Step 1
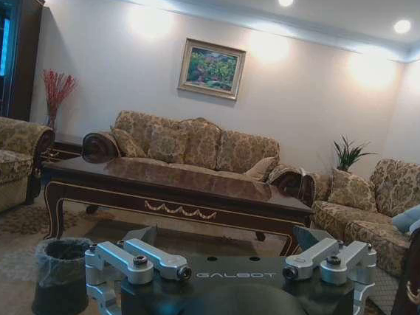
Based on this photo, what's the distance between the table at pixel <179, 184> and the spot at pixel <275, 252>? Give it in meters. 1.09 metres.
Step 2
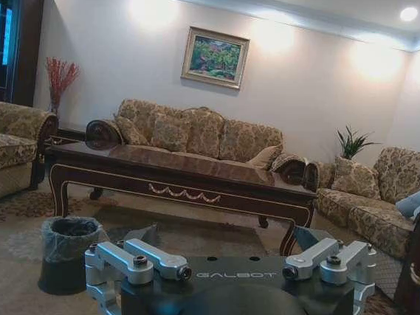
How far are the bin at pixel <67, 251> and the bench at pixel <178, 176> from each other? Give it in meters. 0.79 metres.
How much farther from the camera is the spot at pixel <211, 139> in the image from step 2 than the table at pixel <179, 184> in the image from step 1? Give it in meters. 1.70 metres.
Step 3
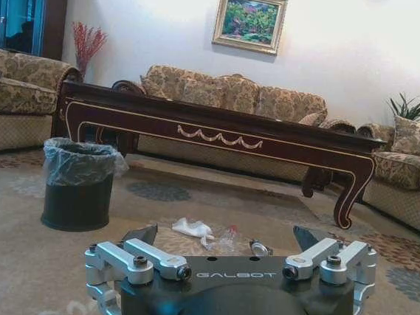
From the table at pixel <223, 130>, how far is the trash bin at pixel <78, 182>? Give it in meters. 0.81 metres.
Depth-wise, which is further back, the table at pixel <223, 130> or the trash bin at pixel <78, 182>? The table.
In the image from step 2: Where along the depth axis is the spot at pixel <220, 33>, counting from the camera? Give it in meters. 3.75 metres.
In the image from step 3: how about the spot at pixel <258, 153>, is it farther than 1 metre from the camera Yes.
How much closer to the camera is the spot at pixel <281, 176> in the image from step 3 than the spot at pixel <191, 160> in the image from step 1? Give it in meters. 0.82 metres.
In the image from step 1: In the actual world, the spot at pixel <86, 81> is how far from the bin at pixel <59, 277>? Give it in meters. 3.13 metres.
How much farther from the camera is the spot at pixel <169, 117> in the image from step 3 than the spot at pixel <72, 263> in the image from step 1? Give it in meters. 0.36 metres.
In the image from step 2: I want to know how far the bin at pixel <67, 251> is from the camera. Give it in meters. 1.18 metres.
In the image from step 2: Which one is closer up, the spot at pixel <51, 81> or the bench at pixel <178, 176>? The bench at pixel <178, 176>.
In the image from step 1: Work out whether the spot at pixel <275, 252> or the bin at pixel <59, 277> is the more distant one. The spot at pixel <275, 252>.
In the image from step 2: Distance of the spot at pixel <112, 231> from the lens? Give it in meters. 1.93 metres.
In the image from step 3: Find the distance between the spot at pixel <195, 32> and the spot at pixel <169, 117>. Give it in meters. 2.36 metres.
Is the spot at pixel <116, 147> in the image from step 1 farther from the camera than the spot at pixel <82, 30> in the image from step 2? No.
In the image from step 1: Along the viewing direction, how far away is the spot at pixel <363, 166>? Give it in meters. 4.04 metres.
